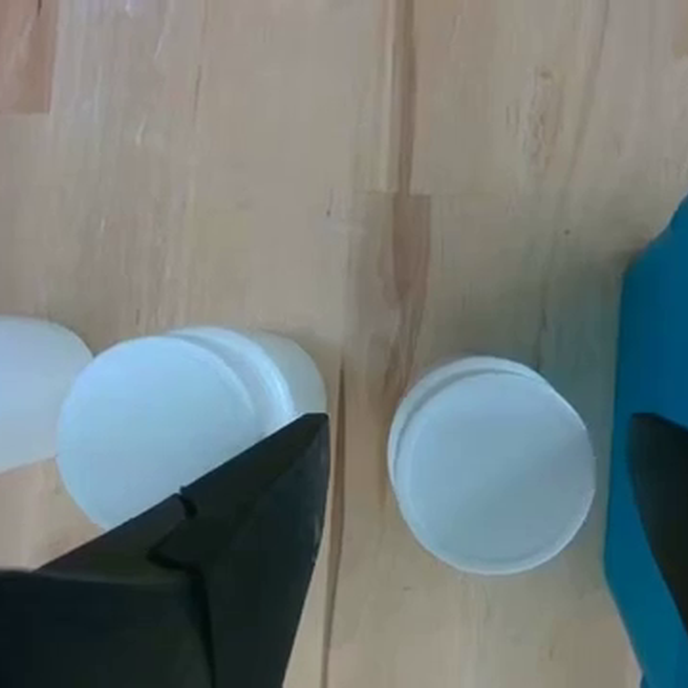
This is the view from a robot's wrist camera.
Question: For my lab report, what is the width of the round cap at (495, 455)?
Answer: Approx. 36 millimeters

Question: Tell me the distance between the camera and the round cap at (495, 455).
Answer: Approx. 111 millimeters

